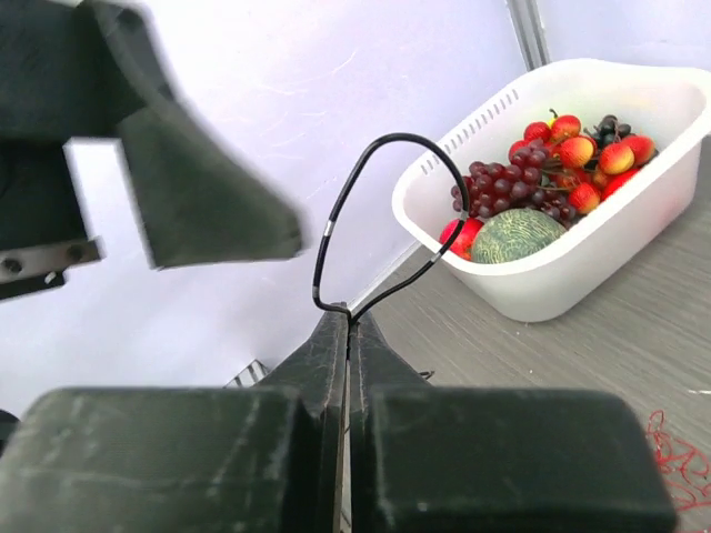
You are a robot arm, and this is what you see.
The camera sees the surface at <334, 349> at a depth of 0.103 m.
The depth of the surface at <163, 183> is 0.145 m.
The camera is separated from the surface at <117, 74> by 0.149 m.
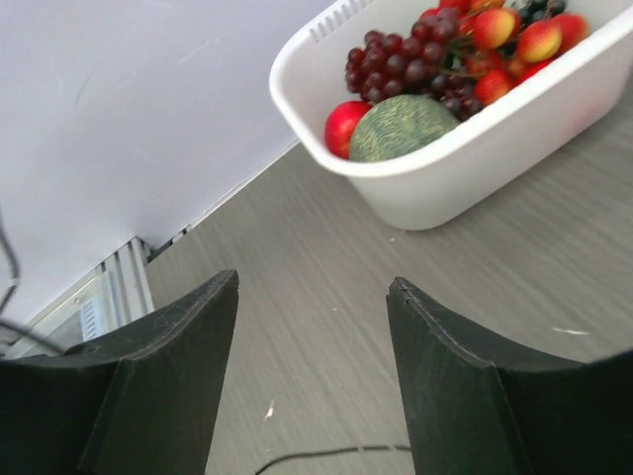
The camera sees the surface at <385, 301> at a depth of 0.408 m.
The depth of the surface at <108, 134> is 0.531 m.
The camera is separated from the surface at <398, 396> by 0.355 m.
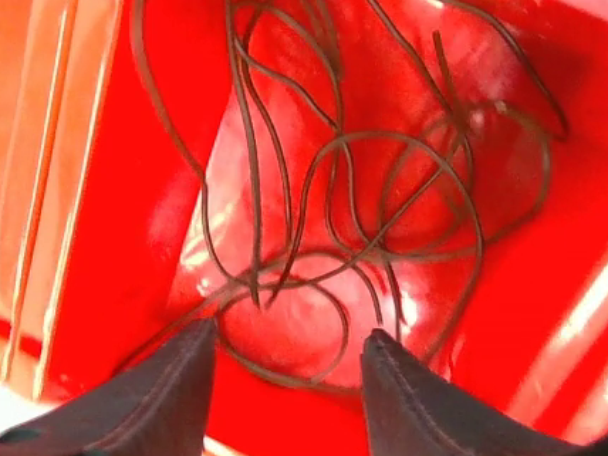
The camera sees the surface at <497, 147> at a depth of 0.171 m.
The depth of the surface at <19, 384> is 0.141 m.
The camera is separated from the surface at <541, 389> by 0.121 m.
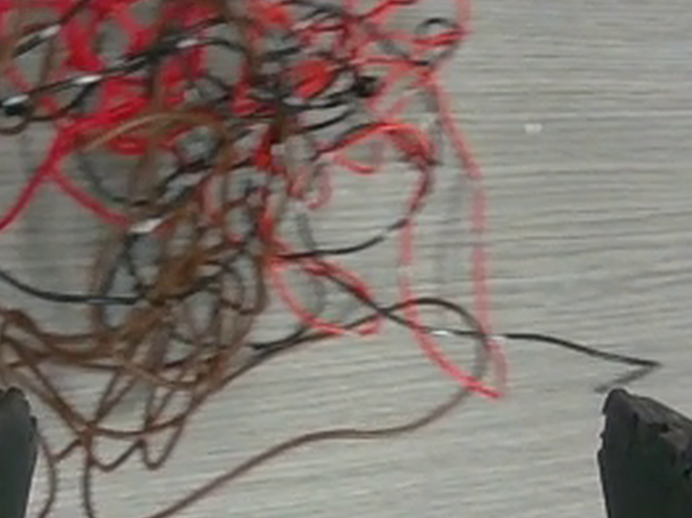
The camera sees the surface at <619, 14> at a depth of 0.312 m.
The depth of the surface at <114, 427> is 0.268 m.
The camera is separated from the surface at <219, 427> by 0.279 m.
